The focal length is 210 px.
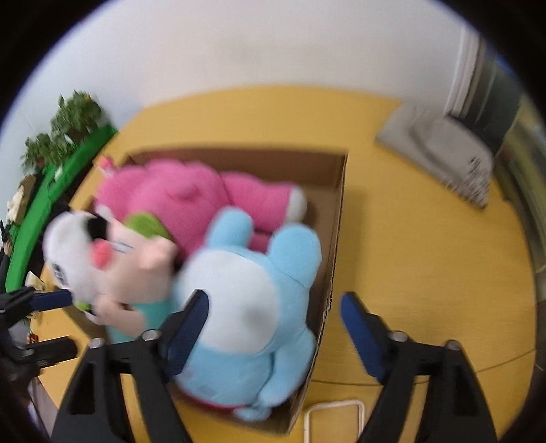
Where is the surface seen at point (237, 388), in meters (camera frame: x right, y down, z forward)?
(-0.033, 0.135, 0.146)

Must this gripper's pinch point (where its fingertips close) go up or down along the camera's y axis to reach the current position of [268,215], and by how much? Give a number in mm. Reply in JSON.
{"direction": "up", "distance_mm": 62}

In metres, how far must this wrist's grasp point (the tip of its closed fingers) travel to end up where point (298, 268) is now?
0.046

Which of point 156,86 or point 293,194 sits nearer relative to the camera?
point 293,194

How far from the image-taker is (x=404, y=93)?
1.695ft

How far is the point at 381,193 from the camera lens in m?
0.329

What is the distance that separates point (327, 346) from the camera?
0.228m

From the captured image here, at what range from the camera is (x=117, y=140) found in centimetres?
60.9

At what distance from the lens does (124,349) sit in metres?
0.062

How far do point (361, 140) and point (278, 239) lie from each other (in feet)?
1.197

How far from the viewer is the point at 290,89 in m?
0.574

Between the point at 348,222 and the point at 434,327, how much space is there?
0.211m

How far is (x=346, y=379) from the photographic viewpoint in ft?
0.666

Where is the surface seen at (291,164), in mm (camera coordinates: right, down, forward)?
(27, -115, 328)

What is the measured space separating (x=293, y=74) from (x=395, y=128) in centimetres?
43.9

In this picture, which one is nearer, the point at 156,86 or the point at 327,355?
the point at 327,355

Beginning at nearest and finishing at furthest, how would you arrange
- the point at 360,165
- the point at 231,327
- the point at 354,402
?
1. the point at 231,327
2. the point at 354,402
3. the point at 360,165

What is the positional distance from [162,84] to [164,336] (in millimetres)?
1016

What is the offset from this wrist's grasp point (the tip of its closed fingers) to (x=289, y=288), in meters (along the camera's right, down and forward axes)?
(0.011, 0.005, 0.032)

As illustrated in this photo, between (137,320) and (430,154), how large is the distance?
57.5 centimetres

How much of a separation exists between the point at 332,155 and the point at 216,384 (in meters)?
0.324

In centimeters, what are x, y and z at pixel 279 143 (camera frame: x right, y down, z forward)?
(1.1, -19.8, 42.1)

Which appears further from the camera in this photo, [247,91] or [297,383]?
[247,91]

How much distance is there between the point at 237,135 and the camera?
457 mm

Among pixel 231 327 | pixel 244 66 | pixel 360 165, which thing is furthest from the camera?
pixel 244 66

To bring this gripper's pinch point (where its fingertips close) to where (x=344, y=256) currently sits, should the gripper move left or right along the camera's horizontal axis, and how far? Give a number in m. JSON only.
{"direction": "right", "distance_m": 0.098}

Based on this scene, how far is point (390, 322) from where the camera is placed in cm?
22.9
